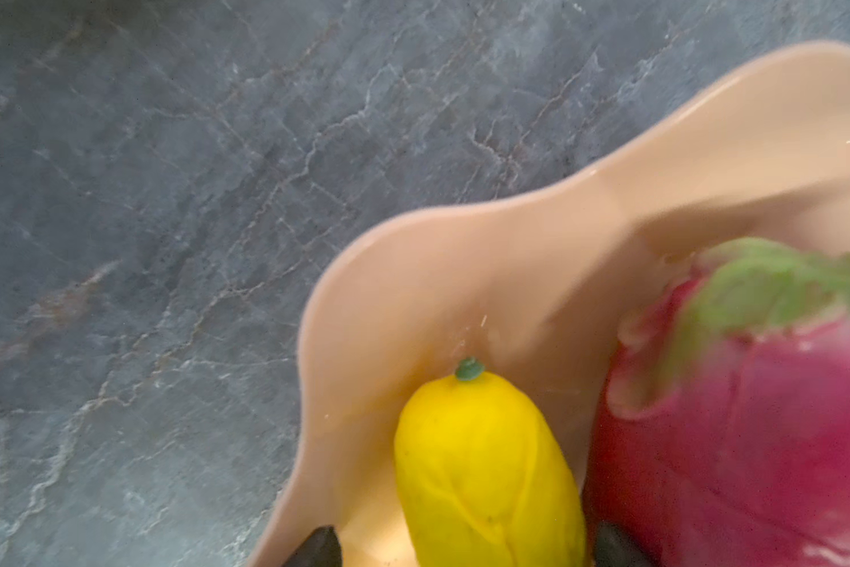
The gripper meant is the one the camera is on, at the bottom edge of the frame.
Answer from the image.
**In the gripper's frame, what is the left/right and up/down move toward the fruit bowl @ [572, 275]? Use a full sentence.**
In gripper coordinates, pointing the fingers straight at the fruit bowl @ [572, 275] calls for a shift of 3.4 cm right and 5.3 cm up.

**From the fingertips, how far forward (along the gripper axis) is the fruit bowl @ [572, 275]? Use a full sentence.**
Along the tool axis, the fruit bowl @ [572, 275] sits beyond the tool tip by 4.0 cm.

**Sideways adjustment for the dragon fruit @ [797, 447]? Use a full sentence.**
The sideways correction needed to align the end effector with the dragon fruit @ [797, 447] is 5.7 cm right.

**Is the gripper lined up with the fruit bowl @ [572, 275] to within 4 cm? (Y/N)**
N

